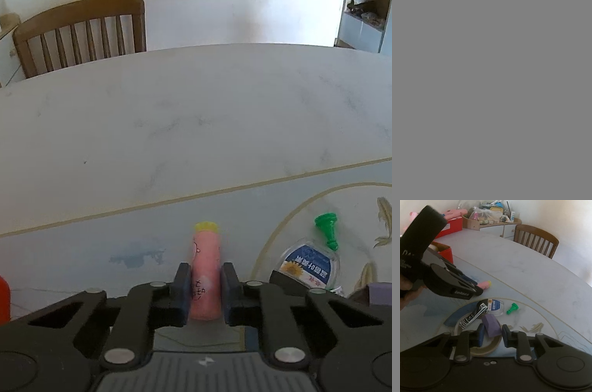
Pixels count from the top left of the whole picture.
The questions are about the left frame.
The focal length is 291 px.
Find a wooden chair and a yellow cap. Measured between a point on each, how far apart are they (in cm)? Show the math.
Wooden chair: at (85, 9), depth ≈ 73.2 cm
Yellow cap: at (206, 227), depth ≈ 17.5 cm
Offset in the image plane ≈ 74.4 cm
Depth offset = 73.2 - 17.5 = 55.7 cm
Total distance = √(offset in the image plane² + depth offset²) = √(74.4² + 55.7²) = 92.9 cm
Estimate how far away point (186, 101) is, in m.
0.300
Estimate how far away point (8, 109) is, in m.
0.315
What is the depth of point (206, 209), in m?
0.207
